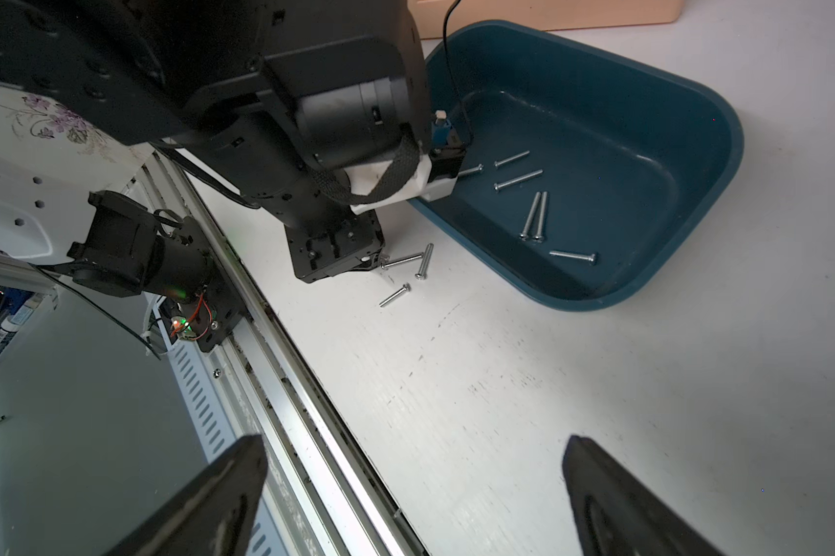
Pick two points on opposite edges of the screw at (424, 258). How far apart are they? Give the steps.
True size ≈ 3.3 cm
Edges: (419, 280), (428, 245)
Size in the image = √((428 - 419)² + (280 - 245)²) = 36 px
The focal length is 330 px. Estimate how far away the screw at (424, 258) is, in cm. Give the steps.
Distance from the camera = focal length × true size / size in the image = 330 × 3.3 / 36 = 30.2 cm
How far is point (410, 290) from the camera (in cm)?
31.5
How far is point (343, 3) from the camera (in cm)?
12.4
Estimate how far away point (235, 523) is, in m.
0.088
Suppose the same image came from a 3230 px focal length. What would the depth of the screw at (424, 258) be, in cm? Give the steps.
Distance from the camera = focal length × true size / size in the image = 3230 × 3.3 / 36 = 296.1 cm
